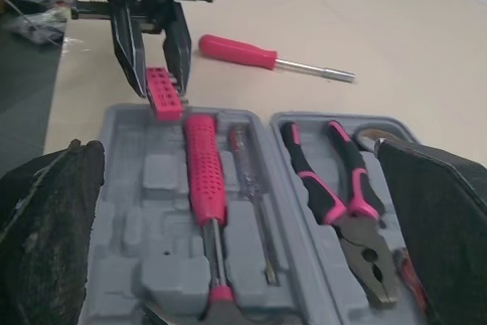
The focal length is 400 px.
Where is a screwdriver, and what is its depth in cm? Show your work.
Position in the image: (213, 46)
Edges: (199, 43), (352, 81)
Apparent size = sqrt((352 - 199)**2 + (81 - 43)**2) = 158 px
True size ~ 16.7 cm
Distance from the camera = focal length * true size / apparent size = 400 * 16.7 / 158 = 42.3 cm
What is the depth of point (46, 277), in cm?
6.4
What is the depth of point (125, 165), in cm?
26.4
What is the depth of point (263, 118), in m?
0.343
